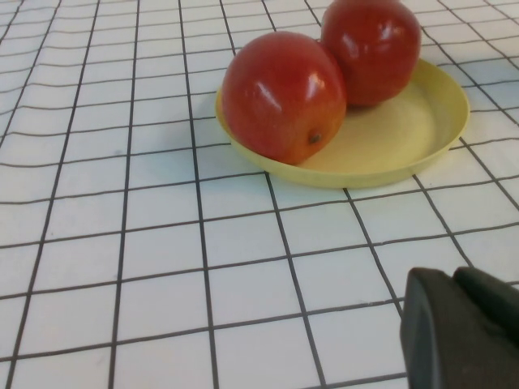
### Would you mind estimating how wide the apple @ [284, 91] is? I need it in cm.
7.6

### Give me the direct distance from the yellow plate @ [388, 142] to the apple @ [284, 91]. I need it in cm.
10.0

